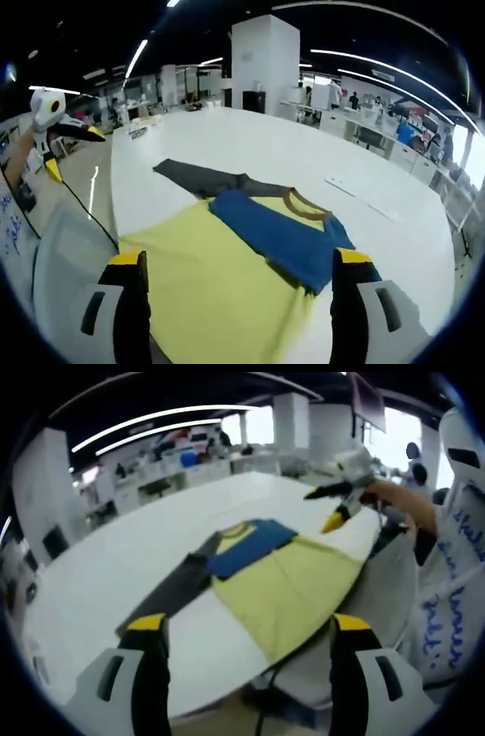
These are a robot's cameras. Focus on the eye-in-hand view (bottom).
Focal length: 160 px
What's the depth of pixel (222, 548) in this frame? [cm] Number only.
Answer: 49.5
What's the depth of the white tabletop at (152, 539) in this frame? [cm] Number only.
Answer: 58.2
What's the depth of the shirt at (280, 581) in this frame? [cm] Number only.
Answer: 38.4
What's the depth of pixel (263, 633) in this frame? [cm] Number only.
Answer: 28.1
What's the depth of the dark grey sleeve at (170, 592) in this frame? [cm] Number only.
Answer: 37.0
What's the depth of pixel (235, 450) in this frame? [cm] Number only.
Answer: 319.9
